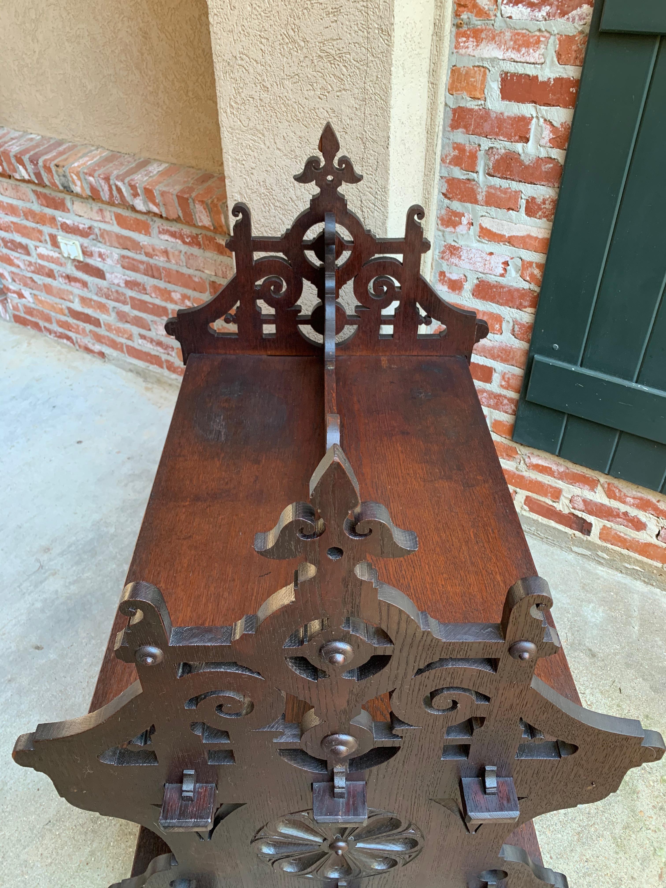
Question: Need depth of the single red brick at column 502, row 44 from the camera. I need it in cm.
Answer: 183 centimeters

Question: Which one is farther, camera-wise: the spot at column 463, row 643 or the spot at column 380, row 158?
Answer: The spot at column 380, row 158

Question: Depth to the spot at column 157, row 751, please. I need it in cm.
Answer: 119 centimeters

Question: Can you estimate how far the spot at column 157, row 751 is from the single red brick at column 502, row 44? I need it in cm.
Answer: 151 centimeters

